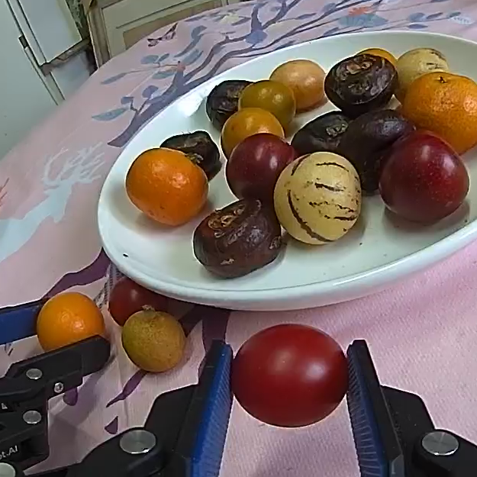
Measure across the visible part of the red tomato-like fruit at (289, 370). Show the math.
True size ≈ 2.7 cm
Edges: (289, 323), (289, 427)
Apparent size = 427 − 323 = 104 px
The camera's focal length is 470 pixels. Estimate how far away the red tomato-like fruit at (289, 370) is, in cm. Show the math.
Distance from the camera = focal length × true size ÷ apparent size = 470 × 2.7 ÷ 104 = 12.2 cm
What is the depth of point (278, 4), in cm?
60.4
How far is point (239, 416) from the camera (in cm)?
17.1
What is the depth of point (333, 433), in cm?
15.5
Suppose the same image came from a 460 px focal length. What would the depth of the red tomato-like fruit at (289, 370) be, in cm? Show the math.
Distance from the camera = focal length × true size ÷ apparent size = 460 × 2.7 ÷ 104 = 11.9 cm
